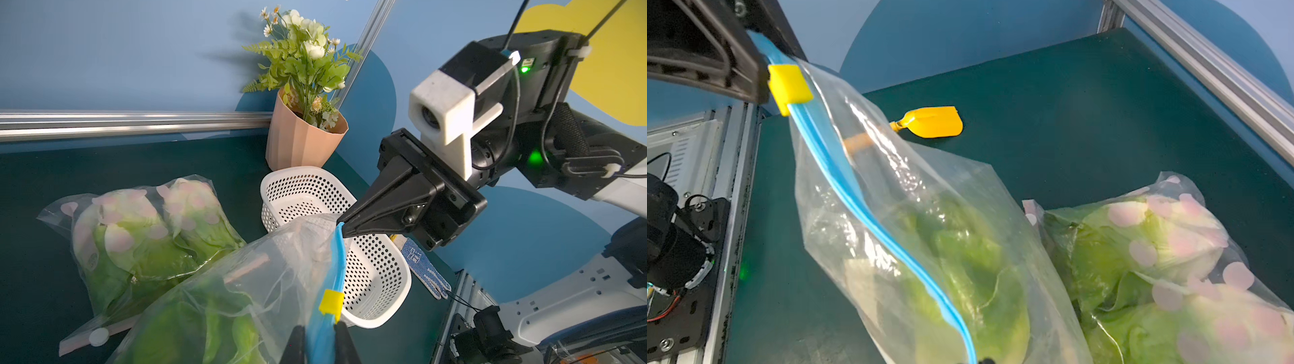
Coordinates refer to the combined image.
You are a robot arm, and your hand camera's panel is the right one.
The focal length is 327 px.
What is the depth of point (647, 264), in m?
0.35
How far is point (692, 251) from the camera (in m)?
0.40
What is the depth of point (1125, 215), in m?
0.33
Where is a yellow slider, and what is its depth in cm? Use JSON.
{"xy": [789, 82], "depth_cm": 10.9}
